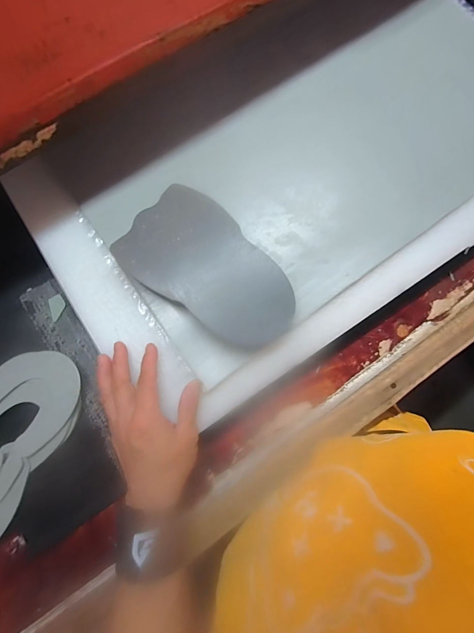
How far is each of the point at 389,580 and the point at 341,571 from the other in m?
0.028

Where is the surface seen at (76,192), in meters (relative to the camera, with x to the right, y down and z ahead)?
(-0.181, -0.140, 0.348)

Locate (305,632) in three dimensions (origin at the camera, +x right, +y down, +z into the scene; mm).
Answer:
(38, 178, 174)

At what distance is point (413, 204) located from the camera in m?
0.369

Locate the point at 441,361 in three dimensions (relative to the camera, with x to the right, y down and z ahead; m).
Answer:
(0.229, 0.051, 0.349)

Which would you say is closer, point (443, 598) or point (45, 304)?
point (443, 598)

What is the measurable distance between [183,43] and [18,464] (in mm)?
451

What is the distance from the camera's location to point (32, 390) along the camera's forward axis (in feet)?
1.087

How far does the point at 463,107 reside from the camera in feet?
1.279

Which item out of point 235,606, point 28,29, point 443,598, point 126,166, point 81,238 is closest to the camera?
point 443,598

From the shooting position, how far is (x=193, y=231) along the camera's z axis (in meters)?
0.317

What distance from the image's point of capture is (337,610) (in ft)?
0.567

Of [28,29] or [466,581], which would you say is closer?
[466,581]

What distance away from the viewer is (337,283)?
1.092 ft

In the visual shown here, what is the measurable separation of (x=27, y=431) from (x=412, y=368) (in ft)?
1.369

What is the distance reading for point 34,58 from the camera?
9.79 inches

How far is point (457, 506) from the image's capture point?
0.579 feet

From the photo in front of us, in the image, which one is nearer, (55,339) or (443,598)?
(443,598)

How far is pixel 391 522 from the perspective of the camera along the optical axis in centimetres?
18.7

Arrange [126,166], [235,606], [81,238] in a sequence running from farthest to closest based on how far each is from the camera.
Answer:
1. [126,166]
2. [81,238]
3. [235,606]

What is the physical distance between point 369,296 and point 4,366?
40.7 cm

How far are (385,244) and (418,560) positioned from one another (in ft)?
0.935

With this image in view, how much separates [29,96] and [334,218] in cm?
31.1
